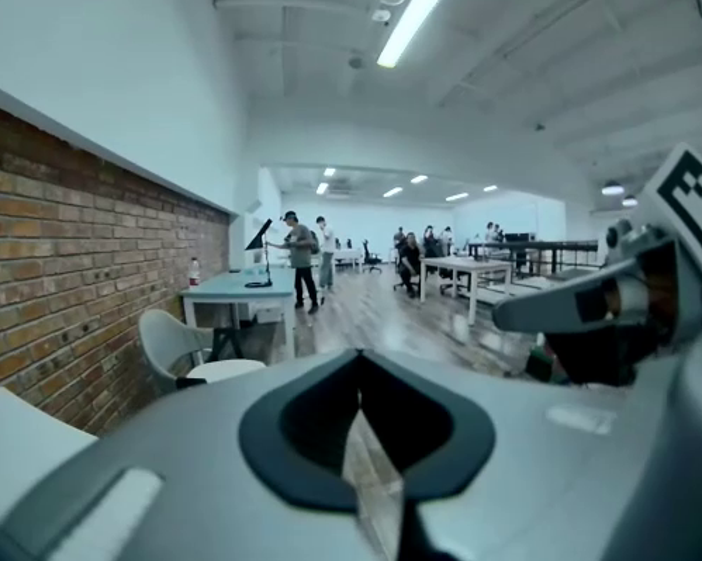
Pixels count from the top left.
depth reading for the surface at column 366, row 153 = 2.6 metres
chair pixel = column 169, row 340
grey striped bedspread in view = No
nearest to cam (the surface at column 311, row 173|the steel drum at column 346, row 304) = Steel drum not found
